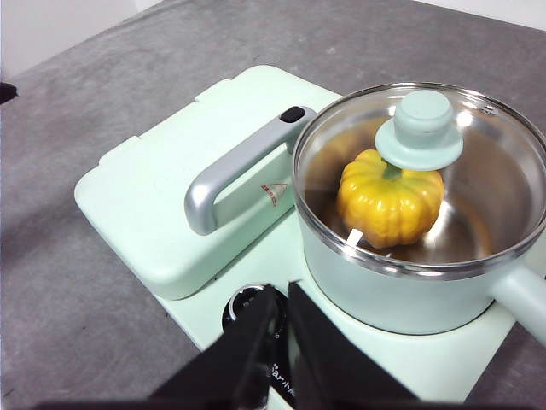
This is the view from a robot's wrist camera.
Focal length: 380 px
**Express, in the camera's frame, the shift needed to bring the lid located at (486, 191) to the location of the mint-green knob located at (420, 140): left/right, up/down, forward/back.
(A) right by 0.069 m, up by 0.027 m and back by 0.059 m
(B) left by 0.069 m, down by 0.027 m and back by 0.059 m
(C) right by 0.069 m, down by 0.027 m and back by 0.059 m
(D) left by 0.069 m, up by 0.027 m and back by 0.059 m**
D

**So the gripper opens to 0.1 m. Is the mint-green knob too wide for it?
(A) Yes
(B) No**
B

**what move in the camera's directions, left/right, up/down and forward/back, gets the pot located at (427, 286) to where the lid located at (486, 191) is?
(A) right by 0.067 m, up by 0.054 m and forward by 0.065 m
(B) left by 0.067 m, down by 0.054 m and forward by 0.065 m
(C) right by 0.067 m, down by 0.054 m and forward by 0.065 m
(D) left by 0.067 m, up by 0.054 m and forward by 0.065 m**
A

